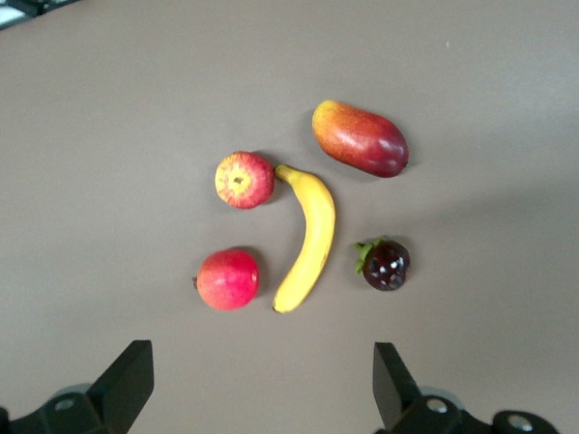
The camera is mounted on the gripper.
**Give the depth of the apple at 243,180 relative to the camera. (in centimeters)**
43.3 cm.

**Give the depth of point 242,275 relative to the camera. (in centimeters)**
45.8 cm.

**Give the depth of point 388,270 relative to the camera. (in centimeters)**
43.3 cm.

